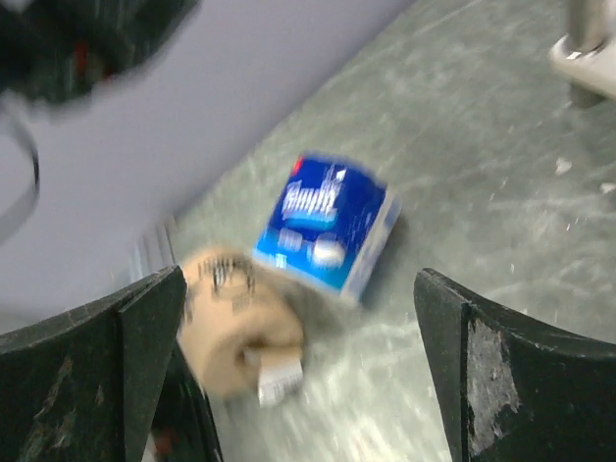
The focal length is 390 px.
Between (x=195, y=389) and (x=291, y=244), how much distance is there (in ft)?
0.787

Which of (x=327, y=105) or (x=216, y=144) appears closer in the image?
(x=327, y=105)

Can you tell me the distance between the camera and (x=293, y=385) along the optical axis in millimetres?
386

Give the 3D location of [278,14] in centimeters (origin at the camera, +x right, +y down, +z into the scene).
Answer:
(-3.8, -27.4, 48.3)

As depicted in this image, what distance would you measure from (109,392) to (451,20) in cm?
53.0

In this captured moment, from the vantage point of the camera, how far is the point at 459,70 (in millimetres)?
431

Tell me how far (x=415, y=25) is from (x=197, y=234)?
1.363 ft

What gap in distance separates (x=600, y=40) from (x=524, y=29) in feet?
0.478

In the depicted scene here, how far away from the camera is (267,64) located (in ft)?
1.717

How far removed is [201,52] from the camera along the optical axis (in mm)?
480

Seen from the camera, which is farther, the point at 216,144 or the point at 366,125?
the point at 216,144

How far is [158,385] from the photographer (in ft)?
0.414

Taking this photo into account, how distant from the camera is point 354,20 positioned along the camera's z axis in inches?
20.84

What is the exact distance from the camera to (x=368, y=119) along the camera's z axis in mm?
477

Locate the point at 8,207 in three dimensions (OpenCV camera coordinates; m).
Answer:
(-0.405, -0.032, 0.522)

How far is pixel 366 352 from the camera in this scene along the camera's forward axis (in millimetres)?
360

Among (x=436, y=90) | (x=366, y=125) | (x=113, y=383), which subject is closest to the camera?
(x=113, y=383)

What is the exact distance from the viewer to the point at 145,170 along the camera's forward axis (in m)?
0.562

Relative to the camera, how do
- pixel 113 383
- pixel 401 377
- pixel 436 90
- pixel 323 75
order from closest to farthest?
1. pixel 113 383
2. pixel 401 377
3. pixel 436 90
4. pixel 323 75

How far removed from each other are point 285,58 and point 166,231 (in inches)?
12.61

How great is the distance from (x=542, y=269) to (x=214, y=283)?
0.288 m

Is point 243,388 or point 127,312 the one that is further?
point 243,388

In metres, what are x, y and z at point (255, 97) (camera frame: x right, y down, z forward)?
(-0.075, -0.191, 0.550)
